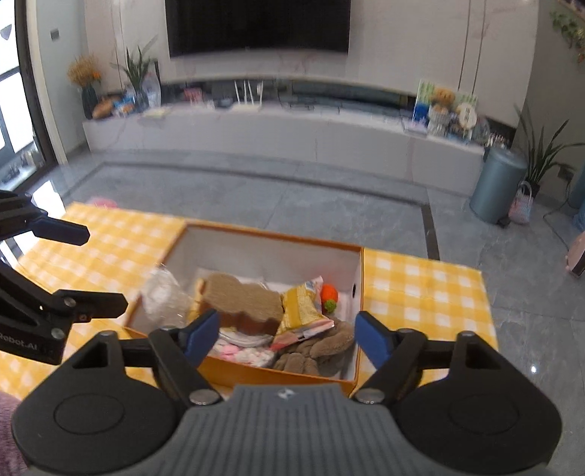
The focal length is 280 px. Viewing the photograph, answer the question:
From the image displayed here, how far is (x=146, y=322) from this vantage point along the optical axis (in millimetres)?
339

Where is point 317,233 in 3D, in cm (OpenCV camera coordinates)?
(10.6, -2.1, 122.3)

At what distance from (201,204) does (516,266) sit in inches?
63.01

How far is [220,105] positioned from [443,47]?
1.40m

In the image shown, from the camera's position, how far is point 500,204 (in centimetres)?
118.5

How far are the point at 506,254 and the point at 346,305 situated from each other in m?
1.15

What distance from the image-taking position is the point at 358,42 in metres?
1.28

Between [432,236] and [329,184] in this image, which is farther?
[329,184]

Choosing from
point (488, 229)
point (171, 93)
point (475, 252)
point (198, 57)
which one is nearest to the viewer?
point (475, 252)

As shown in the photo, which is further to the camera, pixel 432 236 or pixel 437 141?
pixel 437 141

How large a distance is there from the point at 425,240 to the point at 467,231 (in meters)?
0.28

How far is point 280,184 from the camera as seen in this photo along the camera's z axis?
1.50 meters

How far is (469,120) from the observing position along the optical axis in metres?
1.29

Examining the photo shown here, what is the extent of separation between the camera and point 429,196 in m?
1.43

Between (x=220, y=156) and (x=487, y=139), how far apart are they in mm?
1682

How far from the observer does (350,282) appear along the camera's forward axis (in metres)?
0.45

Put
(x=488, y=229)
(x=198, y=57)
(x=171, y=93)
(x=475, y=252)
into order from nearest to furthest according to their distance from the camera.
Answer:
(x=475, y=252) → (x=488, y=229) → (x=198, y=57) → (x=171, y=93)

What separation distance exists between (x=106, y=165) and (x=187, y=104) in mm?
794

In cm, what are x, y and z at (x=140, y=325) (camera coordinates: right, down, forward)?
(-20.3, 11.5, 32.7)

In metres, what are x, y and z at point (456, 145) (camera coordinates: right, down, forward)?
(0.899, -0.511, 1.307)

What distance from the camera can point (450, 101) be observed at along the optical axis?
4.211 feet

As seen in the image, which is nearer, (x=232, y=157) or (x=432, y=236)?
(x=432, y=236)

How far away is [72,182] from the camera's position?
1.67 metres
